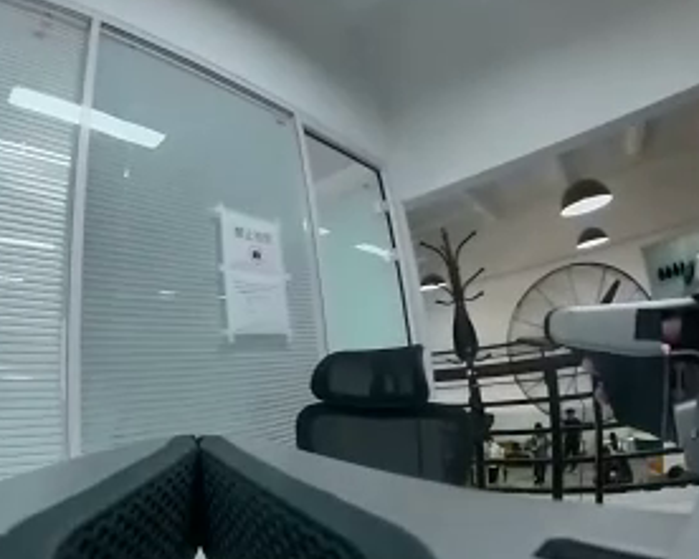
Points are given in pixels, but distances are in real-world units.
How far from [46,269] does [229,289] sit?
0.607 meters

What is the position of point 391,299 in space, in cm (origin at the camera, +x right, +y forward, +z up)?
(24.5, 235.7, -11.8)

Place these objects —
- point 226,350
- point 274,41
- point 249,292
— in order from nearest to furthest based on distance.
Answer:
point 226,350
point 249,292
point 274,41

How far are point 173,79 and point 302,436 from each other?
1335 millimetres

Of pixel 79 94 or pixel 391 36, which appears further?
pixel 391 36

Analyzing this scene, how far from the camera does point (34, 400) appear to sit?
65.8cm

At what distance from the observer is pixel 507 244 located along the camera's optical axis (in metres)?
5.067

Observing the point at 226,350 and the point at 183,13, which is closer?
the point at 226,350

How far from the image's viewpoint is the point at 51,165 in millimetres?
779

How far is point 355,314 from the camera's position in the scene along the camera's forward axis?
197.2cm

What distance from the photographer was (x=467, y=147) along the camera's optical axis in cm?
253.1

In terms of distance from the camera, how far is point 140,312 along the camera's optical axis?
3.102 feet

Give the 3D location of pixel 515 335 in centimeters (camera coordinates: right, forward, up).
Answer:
(87.3, 210.6, -28.8)

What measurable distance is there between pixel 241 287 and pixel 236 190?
37.7 centimetres

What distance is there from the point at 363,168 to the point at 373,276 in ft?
2.398

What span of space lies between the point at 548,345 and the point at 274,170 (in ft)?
5.249

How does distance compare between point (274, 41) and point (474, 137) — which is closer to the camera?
point (274, 41)

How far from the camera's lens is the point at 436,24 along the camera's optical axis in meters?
2.698

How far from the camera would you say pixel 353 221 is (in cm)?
217.5

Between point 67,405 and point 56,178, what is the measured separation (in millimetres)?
613

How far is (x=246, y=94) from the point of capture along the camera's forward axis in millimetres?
1570

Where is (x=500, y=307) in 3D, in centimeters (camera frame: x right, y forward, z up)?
(199.1, 533.0, -36.9)

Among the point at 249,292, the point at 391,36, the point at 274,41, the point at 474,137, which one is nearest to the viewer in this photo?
the point at 249,292
